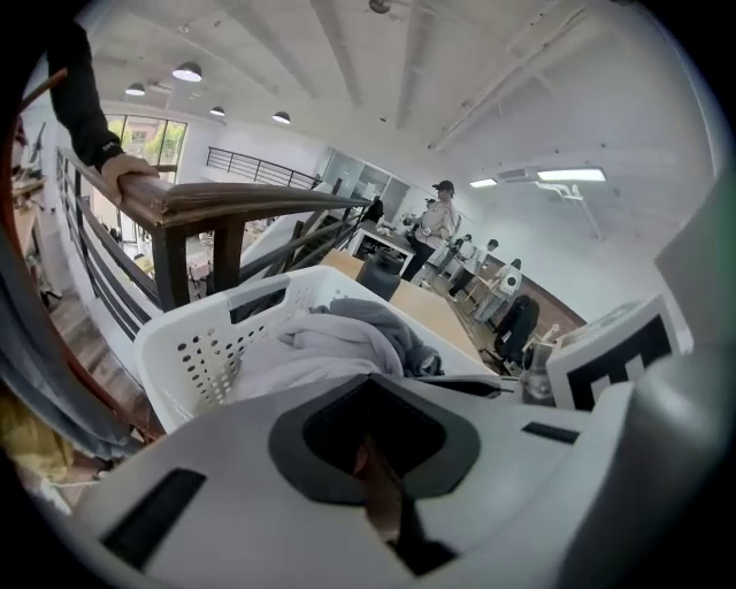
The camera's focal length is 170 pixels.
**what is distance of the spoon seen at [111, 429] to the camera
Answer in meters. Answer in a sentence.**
I don't see a spoon.

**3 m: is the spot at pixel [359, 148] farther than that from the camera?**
Yes

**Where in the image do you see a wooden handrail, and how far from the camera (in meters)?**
[230, 205], 0.25 m

